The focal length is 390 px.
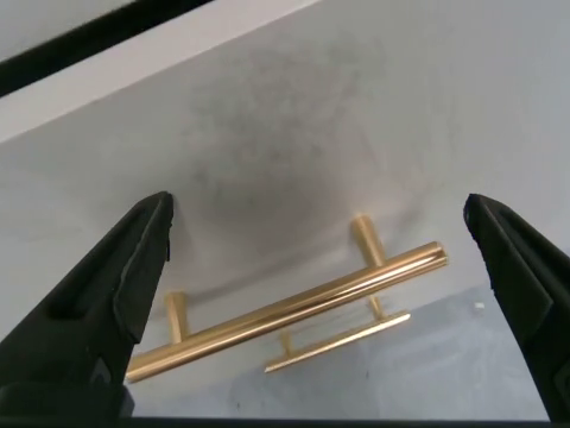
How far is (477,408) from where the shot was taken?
1.622 ft

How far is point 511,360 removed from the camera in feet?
1.656

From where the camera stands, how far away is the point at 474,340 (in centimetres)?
52.8

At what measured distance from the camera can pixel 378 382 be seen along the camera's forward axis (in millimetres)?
545

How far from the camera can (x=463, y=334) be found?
535 millimetres

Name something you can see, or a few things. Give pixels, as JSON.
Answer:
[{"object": "handle", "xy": [295, 312]}]

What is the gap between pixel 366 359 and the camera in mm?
562

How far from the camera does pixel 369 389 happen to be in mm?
545

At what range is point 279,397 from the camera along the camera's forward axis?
1.913 ft
